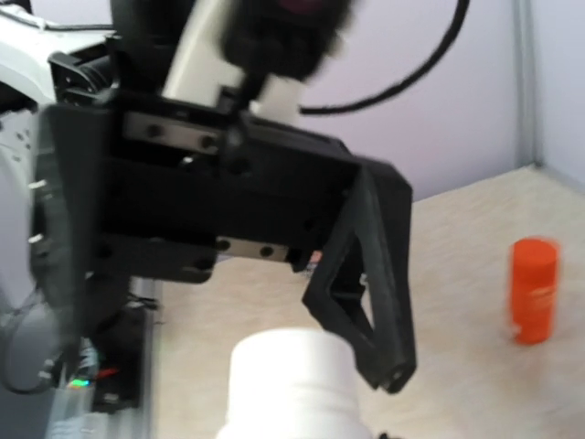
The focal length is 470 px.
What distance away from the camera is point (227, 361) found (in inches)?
21.84

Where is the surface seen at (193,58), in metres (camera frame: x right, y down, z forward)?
(-0.033, -0.057, 0.157)

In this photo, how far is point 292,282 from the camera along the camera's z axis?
0.673m

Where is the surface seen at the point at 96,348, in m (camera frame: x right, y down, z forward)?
(-0.247, 0.166, 0.565)

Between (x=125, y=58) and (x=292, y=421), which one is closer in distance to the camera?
(x=292, y=421)

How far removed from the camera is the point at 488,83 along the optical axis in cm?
80.1

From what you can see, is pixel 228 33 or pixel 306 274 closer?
pixel 228 33

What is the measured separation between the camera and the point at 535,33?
29.52 inches

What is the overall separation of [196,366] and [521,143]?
726 mm

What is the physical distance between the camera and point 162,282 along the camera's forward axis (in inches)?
29.57

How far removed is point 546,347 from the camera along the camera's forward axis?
0.455 meters

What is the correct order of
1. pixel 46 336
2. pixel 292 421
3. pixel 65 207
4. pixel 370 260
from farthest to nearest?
pixel 46 336
pixel 370 260
pixel 65 207
pixel 292 421

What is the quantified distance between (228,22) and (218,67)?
0.030 meters

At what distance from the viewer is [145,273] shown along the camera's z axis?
17.6 centimetres

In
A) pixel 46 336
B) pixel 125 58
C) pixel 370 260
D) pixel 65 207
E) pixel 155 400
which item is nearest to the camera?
pixel 65 207

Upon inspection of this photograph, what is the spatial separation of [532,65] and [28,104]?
32.04 inches

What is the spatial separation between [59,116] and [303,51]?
0.244ft

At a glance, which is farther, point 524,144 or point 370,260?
point 524,144

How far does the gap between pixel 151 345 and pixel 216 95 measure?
520 millimetres

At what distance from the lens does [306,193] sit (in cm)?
17.3

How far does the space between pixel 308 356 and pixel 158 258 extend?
0.098 m

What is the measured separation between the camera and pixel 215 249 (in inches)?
7.00

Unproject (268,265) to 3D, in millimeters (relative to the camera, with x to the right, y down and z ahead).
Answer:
(-31, 72, 728)
